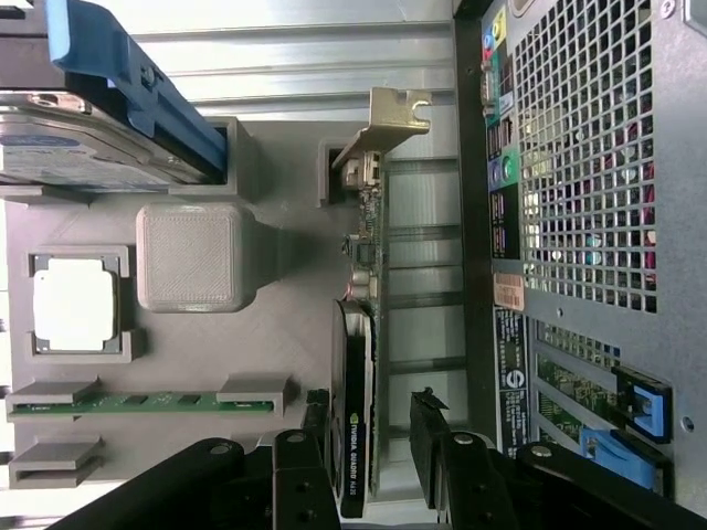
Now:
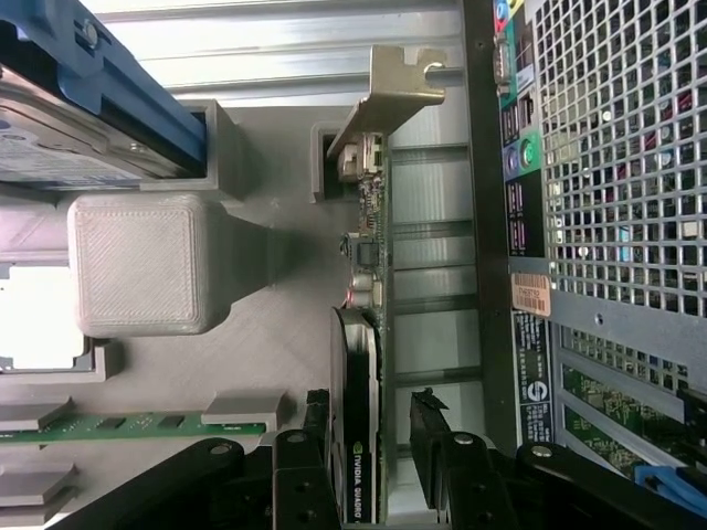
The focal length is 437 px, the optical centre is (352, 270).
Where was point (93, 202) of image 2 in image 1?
[156, 209]
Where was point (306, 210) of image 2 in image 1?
[312, 213]
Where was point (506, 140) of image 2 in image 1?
[491, 155]
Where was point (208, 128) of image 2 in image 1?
[228, 141]
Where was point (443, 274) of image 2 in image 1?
[433, 273]
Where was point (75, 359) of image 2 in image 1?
[105, 342]
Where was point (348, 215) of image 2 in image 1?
[349, 219]
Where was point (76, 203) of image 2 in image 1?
[144, 210]
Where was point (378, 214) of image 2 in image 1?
[375, 220]
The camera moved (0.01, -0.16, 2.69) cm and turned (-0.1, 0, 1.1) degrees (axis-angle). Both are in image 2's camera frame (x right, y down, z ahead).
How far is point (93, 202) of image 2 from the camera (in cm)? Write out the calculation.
Match in image 1: (156, 209)
Lens distortion: small
Corrected for the turn = (156, 209) rotated by (0.1, 0, -1.1) degrees = (155, 212)
Shift in x = 155 - 93 = 62 px
Pixels from centre = 155 - 352 = -197 px
Depth = (focal length × move right - pixels from centre × move ahead) / shift = (437 × 0.01 - (-197) × 2.69) / 62 = (4.37 - (-529.93)) / 62 = 534.3 / 62 = 8.6 cm
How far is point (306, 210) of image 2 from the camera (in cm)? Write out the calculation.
Match in image 1: (312, 213)
Lens distortion: small
Corrected for the turn = (312, 213) rotated by (0.1, 0, -1.1) degrees = (311, 213)
Shift in x = 311 - 306 = 5 px, too small to triangulate
Depth by eye ≈ 22.4 cm
